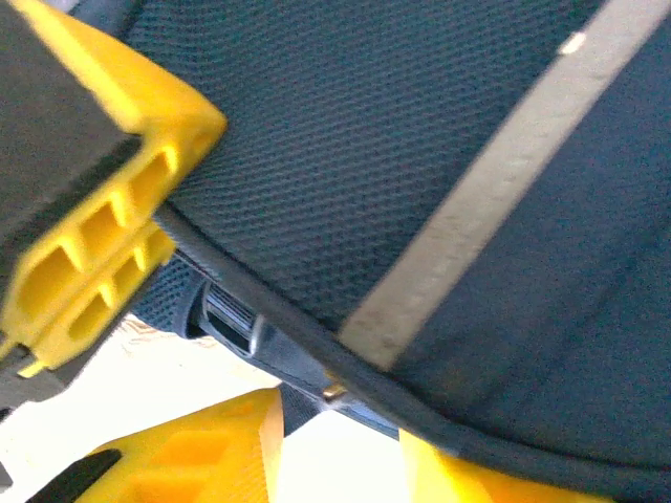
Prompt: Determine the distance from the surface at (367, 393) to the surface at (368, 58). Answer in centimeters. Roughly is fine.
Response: My estimate is 6 centimeters.

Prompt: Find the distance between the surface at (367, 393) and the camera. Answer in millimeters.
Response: 69 millimeters.

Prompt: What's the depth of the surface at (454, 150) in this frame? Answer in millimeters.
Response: Estimated at 75 millimeters.

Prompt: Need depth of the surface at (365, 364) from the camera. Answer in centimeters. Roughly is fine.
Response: 7 centimeters, roughly.

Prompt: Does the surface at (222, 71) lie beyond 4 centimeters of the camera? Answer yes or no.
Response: Yes

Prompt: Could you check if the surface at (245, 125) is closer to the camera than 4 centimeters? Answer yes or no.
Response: No

